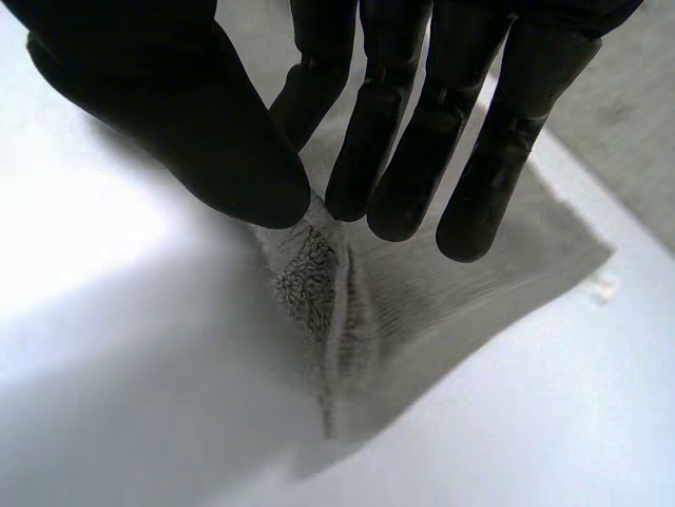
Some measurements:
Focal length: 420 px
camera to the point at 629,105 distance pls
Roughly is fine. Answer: roughly 53 cm
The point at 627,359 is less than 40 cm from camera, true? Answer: yes
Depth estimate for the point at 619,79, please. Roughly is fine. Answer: roughly 53 cm
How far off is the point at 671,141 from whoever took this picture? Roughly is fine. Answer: roughly 51 cm
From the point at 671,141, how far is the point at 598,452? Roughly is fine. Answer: roughly 46 cm
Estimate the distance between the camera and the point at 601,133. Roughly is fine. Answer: roughly 56 cm
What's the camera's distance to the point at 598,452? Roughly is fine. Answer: roughly 23 cm
